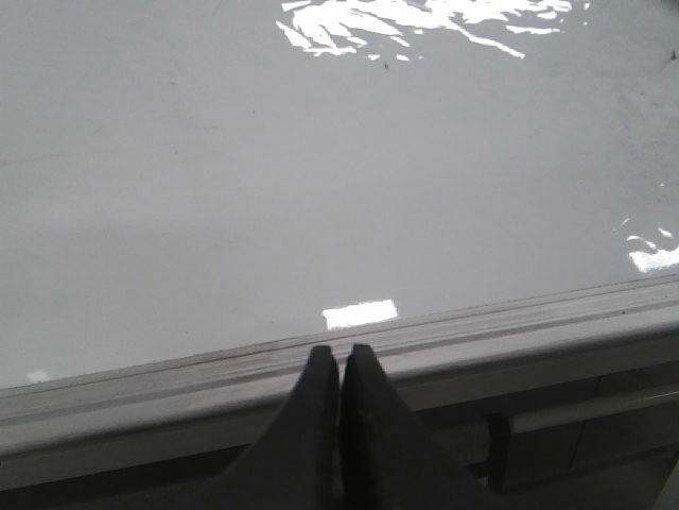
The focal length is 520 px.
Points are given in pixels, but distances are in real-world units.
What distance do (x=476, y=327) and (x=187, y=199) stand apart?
0.112 meters

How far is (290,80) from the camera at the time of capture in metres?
0.193

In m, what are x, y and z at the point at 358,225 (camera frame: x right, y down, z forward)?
(0.006, -0.003, 0.188)

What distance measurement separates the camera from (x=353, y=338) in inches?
7.15

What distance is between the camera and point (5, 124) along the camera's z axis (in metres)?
0.179

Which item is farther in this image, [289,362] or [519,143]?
[519,143]

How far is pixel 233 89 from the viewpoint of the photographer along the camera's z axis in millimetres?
190

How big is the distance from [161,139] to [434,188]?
0.099 meters

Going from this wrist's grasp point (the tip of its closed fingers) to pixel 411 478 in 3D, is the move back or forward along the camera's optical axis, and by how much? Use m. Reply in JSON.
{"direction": "back", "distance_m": 0.049}

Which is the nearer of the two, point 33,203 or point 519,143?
point 33,203

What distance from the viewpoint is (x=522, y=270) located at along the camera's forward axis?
19.2 cm

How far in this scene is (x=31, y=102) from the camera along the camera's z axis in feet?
0.593

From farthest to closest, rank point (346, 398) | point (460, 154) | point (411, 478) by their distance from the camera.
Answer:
point (460, 154), point (346, 398), point (411, 478)

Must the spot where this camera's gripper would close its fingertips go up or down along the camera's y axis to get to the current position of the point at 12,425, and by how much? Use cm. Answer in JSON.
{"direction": "down", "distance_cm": 2.7}

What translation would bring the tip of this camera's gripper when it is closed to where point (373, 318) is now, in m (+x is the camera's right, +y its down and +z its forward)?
(0.012, -0.003, 0.068)

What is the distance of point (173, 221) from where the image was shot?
18.2 centimetres

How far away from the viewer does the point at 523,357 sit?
18.4 cm

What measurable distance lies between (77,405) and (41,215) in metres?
0.064

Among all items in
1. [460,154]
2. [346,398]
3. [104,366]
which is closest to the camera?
[346,398]

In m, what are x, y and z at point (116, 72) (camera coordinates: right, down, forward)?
(-0.079, -0.056, 0.185)

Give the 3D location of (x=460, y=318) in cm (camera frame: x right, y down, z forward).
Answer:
(4.3, 3.0, 18.8)

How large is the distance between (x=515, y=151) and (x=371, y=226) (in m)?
0.063

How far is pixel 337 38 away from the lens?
198 mm

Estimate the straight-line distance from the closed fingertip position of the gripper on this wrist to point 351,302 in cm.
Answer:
6.9

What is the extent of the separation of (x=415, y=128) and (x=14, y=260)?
0.146 meters

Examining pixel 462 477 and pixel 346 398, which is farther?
pixel 346 398

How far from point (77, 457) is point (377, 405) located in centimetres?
12.6
